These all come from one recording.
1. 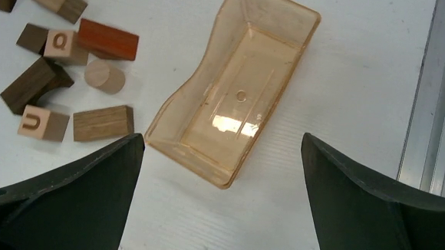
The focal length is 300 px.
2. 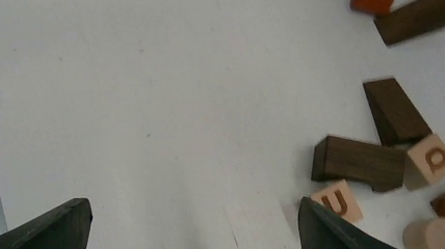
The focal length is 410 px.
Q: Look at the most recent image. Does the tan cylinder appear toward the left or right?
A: right
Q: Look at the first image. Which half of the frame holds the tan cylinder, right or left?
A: left
